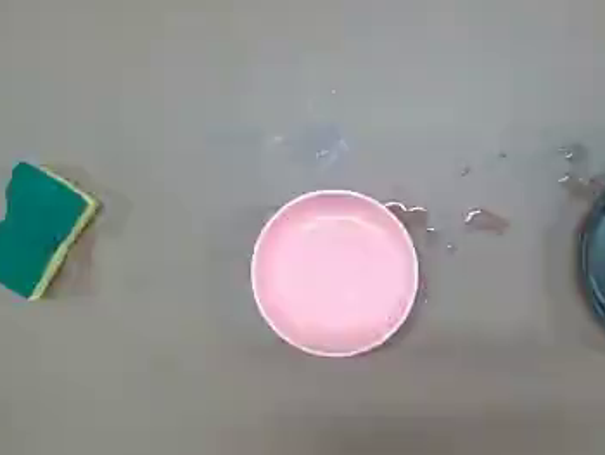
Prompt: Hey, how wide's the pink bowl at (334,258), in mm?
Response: 137 mm

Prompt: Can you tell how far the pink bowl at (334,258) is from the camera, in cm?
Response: 58.1 cm

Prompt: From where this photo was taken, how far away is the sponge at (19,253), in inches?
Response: 22.7 in

